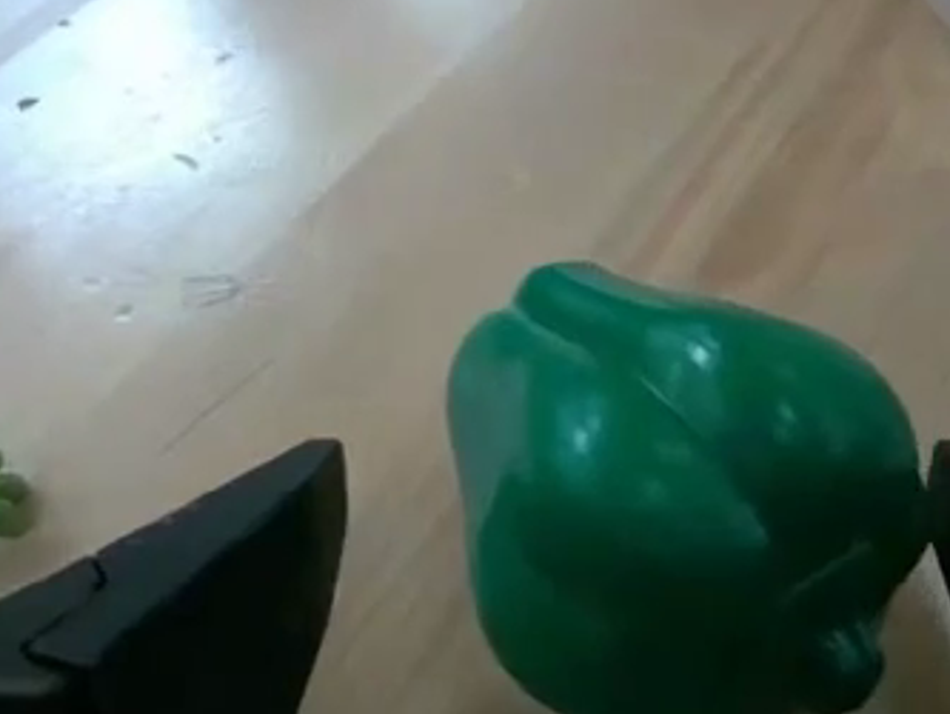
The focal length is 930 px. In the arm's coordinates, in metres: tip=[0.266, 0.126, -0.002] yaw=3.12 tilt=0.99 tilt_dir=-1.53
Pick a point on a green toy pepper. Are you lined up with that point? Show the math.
Green toy pepper: at (691, 486)
Spot straight below the gripper: (658, 489)
Offset right in the image ≈ 0.002 m
Offset up in the image ≈ -0.013 m
Image right, in the arm's axes = (cos(yaw), sin(yaw)) = (cos(3.12), sin(3.12)) = (-1.000, 0.022)
Image up, in the arm's axes = (-sin(yaw), cos(yaw)) = (-0.022, -1.000)
Move = offset right × image right + offset up × image up = 0.002 × (-1.000, 0.022) + (-0.013) × (-0.022, -1.000) = (-0.002, 0.013) m
Target = tip + move = (0.266, 0.126) + (-0.002, 0.013) = (0.264, 0.139) m
Length of the move = √((-0.002)² + 0.013²) = 0.013 m
Lined up (within 0.02 m)? 0.013 < 0.02, so yes
